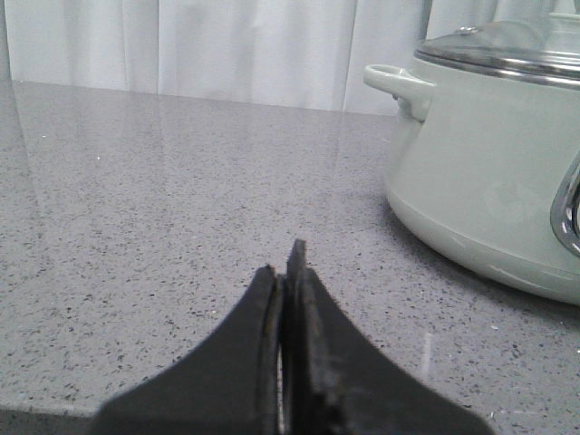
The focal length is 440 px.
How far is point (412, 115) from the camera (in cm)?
30.0
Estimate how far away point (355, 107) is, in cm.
77.3
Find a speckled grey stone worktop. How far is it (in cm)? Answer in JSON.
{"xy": [162, 208], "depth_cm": 36.2}
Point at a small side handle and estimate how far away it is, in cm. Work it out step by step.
Position in the image: (398, 85)
Edges: (363, 72), (430, 104)
Apparent size = √((430 - 363)² + (104 - 72)²) = 74 px
Real size ≈ 5.3 cm
Depth = focal length · real size / apparent size = 440 · 5.3 / 74 = 31.5 cm
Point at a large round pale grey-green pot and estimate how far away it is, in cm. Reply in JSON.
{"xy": [490, 181], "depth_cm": 26.0}
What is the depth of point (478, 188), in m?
0.27
